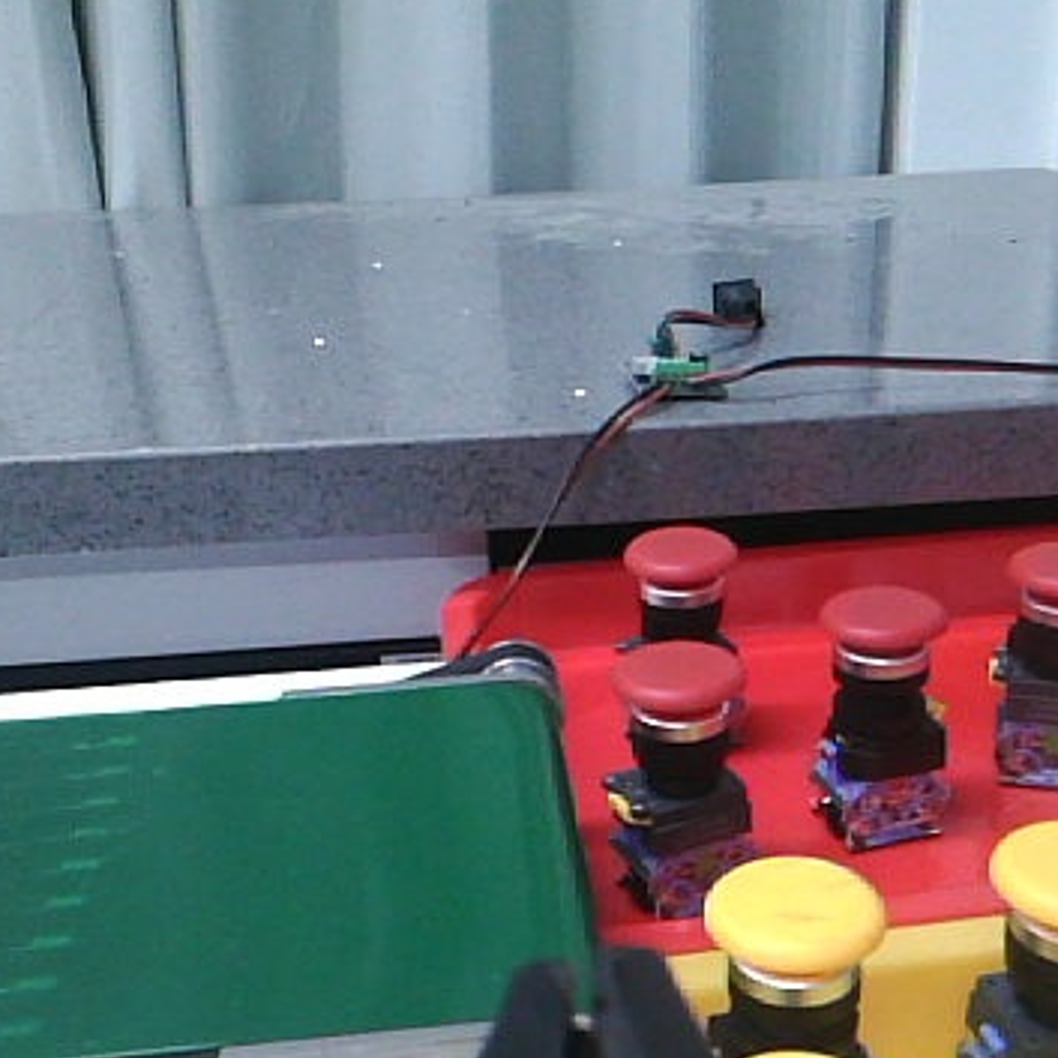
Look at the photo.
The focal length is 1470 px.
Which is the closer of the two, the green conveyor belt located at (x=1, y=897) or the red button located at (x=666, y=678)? green conveyor belt
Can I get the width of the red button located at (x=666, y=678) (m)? 0.036
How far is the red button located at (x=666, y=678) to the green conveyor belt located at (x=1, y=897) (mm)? 177
